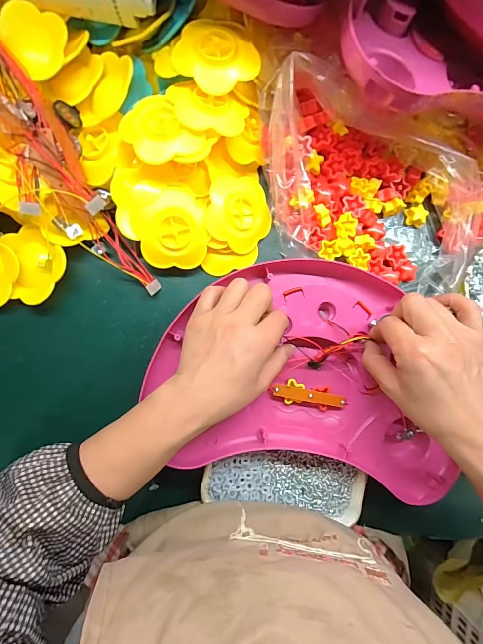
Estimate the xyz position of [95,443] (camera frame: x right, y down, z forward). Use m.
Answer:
(-0.122, 0.102, 0.280)

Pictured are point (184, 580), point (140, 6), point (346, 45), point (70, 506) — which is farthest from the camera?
point (140, 6)

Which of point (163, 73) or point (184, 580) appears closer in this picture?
point (184, 580)

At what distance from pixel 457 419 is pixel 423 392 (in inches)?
1.27

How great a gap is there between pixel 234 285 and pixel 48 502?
0.225 meters

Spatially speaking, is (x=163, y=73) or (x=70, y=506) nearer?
(x=70, y=506)

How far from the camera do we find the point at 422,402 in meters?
0.279

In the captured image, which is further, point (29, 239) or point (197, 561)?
point (29, 239)

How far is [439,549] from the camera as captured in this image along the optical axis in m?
0.995

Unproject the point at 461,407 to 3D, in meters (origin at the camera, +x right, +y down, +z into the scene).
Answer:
(0.177, 0.069, 0.268)

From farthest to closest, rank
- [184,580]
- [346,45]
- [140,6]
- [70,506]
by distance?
[140,6]
[346,45]
[70,506]
[184,580]

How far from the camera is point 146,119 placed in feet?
1.047

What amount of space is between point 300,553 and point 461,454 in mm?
154

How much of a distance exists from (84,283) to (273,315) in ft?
0.679

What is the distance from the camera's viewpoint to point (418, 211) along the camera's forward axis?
0.400m

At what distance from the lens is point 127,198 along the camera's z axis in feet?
1.096

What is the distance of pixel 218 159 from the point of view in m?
0.350

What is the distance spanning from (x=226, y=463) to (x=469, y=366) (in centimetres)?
24.3

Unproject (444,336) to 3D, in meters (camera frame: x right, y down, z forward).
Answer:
(0.167, 0.012, 0.274)

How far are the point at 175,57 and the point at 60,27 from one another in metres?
0.113

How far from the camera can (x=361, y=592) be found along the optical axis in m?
0.201

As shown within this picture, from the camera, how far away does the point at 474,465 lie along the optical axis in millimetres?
270

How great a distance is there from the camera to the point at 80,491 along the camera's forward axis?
0.261 metres
